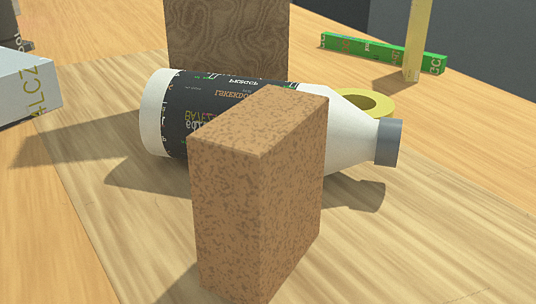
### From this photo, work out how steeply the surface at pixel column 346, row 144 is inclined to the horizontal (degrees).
78 deg.

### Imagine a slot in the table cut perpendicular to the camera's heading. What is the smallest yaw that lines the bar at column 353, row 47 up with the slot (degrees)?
39 deg.

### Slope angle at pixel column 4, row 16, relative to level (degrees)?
90 deg.

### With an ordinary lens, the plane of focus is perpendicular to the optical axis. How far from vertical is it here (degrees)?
30 deg.

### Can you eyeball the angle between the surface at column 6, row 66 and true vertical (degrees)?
90 deg.

